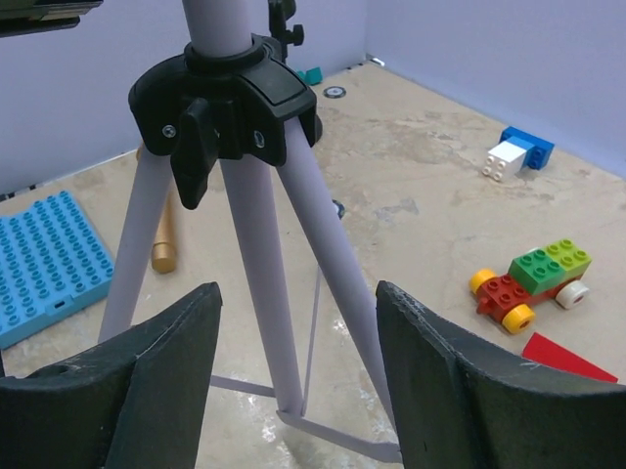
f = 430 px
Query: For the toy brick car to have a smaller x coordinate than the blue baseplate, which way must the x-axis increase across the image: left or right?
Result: Left
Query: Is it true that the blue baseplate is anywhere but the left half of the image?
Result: No
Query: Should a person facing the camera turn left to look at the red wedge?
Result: Yes
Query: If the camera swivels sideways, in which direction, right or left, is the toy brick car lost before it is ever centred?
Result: Left
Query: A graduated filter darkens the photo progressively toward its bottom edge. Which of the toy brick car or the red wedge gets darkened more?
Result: The red wedge
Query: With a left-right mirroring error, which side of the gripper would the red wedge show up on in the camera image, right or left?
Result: Left
